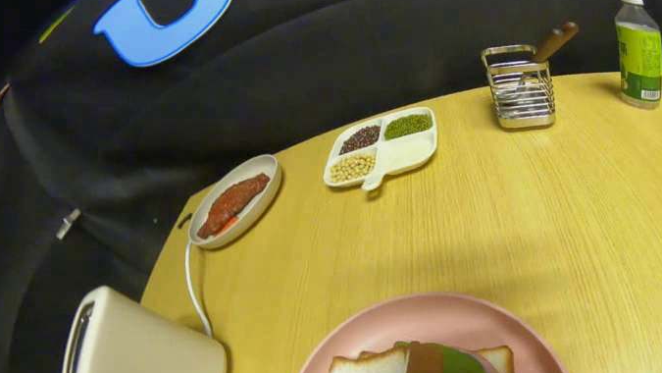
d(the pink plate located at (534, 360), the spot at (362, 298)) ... 16cm
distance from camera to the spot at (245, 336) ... 30cm
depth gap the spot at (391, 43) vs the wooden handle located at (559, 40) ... 27cm
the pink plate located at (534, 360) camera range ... 14cm
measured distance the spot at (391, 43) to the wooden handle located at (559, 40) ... 31cm
